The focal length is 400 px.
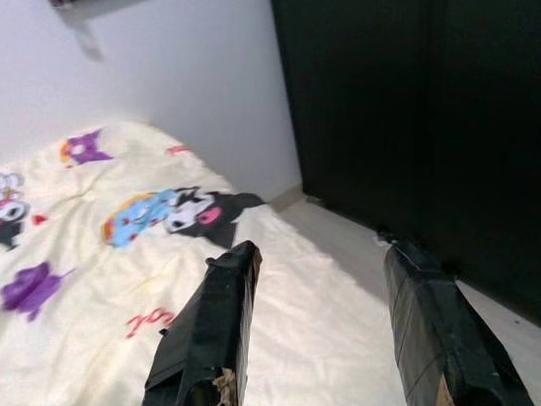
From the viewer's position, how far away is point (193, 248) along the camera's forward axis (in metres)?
0.58

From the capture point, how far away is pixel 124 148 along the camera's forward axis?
875 millimetres

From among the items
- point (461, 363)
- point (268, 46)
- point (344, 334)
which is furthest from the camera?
point (268, 46)

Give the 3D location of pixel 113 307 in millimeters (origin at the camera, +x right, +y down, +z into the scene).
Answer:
(-208, 138, 527)

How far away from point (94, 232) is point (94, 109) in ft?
1.24

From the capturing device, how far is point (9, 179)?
0.83 metres

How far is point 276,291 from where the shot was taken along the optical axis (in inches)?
19.94

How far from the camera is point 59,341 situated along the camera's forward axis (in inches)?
19.32

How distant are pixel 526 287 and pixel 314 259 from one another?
0.58 meters

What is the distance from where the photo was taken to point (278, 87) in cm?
114.4

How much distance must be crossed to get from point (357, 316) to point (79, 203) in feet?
1.83

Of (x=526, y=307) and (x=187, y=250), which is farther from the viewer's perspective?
(x=526, y=307)

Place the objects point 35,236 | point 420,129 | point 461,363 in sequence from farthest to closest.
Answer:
point 420,129
point 35,236
point 461,363

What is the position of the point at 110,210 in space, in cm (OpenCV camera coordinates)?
(-28.4, 1.4, 71.2)

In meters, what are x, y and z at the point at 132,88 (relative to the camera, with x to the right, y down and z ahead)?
(-0.322, -0.268, 0.942)

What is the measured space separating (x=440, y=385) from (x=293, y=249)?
50.8cm

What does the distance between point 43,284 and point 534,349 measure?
0.98 metres

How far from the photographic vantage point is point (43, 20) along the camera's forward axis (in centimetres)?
82.8

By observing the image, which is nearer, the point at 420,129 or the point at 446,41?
the point at 446,41

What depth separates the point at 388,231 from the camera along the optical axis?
3.713ft

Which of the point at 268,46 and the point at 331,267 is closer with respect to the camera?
the point at 331,267

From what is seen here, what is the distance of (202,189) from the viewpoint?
0.73 m

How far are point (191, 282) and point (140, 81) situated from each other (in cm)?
60.7
